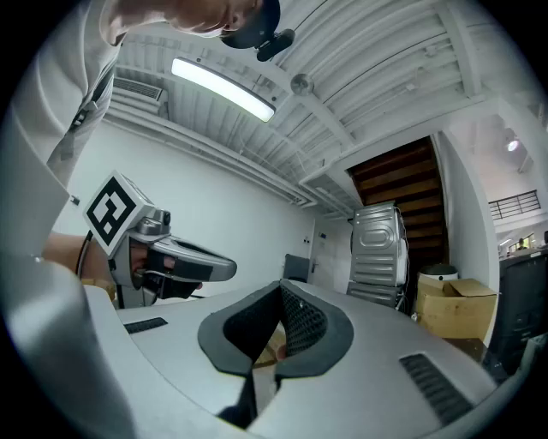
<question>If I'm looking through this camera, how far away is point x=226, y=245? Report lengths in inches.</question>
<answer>~74.2 in</answer>
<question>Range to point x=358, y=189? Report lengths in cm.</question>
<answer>~180.5 cm</answer>
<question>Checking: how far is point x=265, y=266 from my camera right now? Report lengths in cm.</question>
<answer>~217.0 cm</answer>
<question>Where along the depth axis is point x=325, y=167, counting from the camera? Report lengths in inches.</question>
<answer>~64.3 in</answer>
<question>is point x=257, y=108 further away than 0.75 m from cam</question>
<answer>Yep</answer>
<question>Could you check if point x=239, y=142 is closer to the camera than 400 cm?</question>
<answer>Yep</answer>
